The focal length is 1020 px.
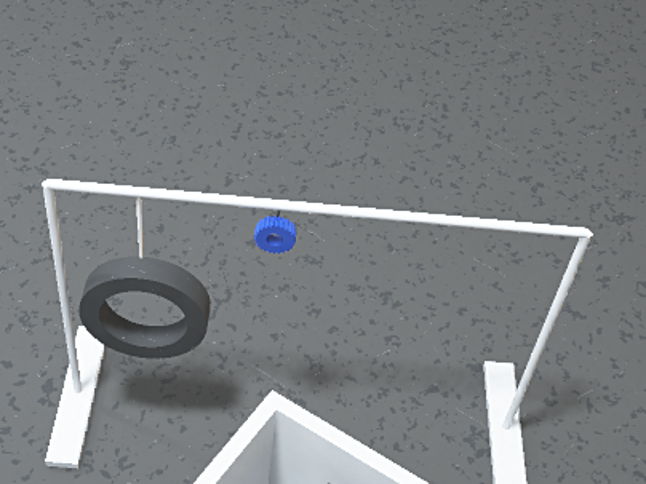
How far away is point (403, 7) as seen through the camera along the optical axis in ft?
4.96

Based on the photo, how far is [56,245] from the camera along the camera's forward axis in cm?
83.6

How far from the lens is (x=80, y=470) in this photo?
95.0cm

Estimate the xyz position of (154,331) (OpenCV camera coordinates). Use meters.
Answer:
(-0.151, 0.080, 0.911)

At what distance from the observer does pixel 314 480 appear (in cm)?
85.2

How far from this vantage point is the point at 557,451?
1014mm

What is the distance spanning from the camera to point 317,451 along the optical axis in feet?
2.69

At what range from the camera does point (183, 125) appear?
1.29 meters

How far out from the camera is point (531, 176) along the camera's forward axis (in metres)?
1.29

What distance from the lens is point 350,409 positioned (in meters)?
1.02
